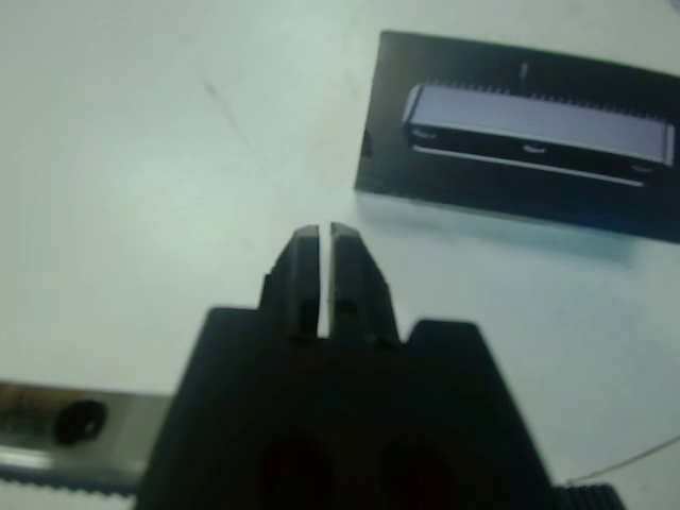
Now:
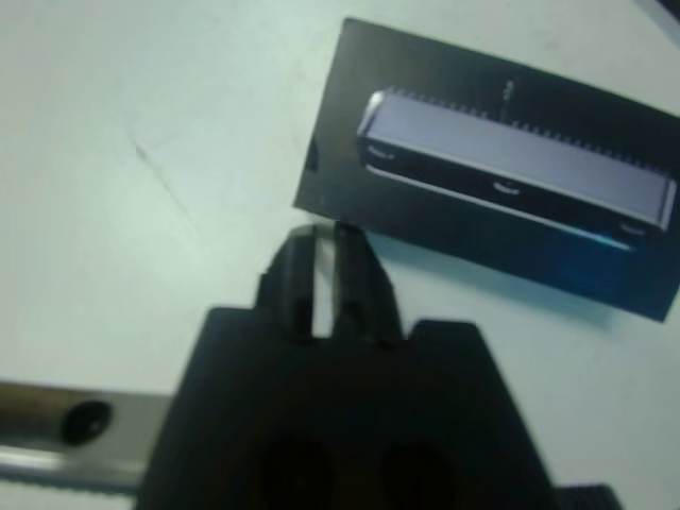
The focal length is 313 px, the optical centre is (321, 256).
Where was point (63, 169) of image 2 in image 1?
[135, 103]
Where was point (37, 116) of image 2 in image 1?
[115, 54]
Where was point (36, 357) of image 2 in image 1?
[93, 276]
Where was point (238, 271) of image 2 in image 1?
[289, 198]
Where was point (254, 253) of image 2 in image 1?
[304, 182]
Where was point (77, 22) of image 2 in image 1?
out of view
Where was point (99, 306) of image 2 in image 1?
[159, 228]
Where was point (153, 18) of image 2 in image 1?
out of view
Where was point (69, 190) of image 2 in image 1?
[140, 122]
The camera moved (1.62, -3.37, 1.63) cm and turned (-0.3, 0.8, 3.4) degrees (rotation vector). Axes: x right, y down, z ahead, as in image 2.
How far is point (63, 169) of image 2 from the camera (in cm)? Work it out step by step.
Same point in image 1: (135, 103)
Lens distortion: small
Corrected for the turn = (135, 103) rotated by (0.3, -0.8, -3.4) degrees = (120, 111)
Parallax in y = 111 − 169 = -58 px
Pixels from centre = 111 − 256 = -145 px
Depth = (focal length × move down − pixels from centre × move ahead) / parallax = (313 × (-3.37) − (-145) × 1.63) / (-58) = (-1054.81 − (-236.35)) / (-58) = -818.46 / (-58) = 14.1 cm
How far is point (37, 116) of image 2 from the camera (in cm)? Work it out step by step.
Same point in image 1: (115, 54)
Lens distortion: small
Corrected for the turn = (115, 54) rotated by (0.3, -0.8, -3.4) degrees = (96, 63)
Parallax in x = 96 − 37 = 59 px
Pixels from centre = 96 − 321 = -225 px
Depth = (focal length × move right − pixels from centre × move ahead) / parallax = (313 × 1.62 − (-225) × 1.63) / 59 = (507.06 − (-366.75)) / 59 = 873.81 / 59 = 14.8 cm
